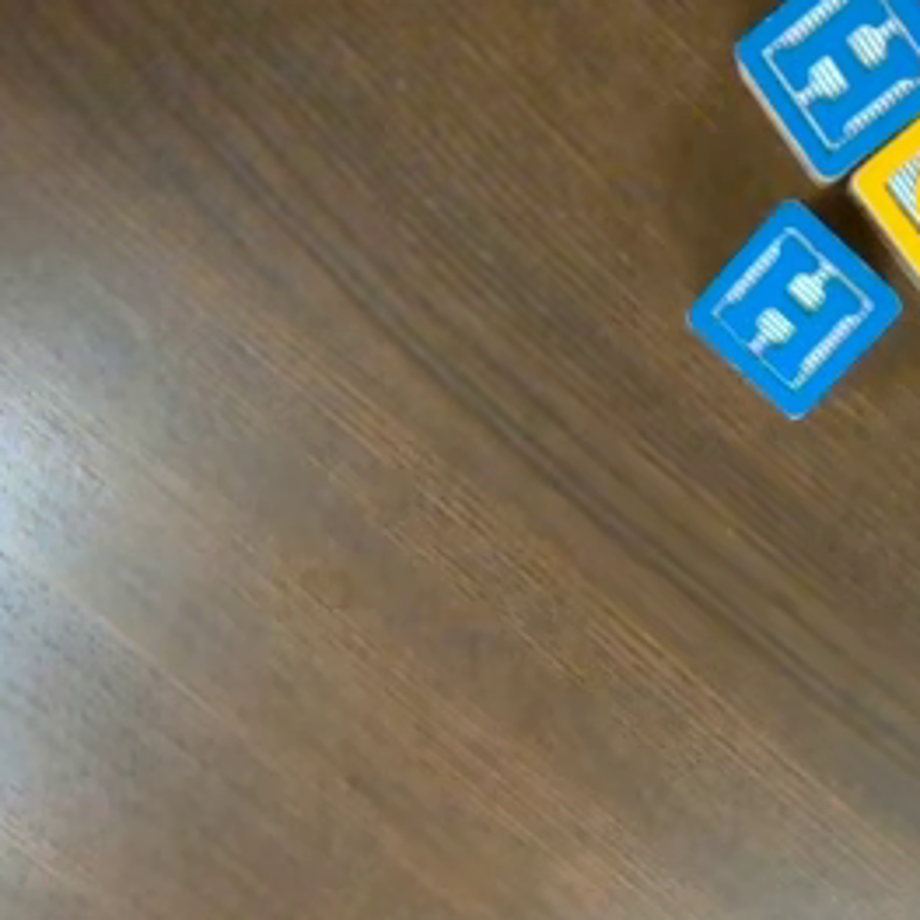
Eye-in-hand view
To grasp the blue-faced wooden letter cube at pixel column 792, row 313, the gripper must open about 3 cm.
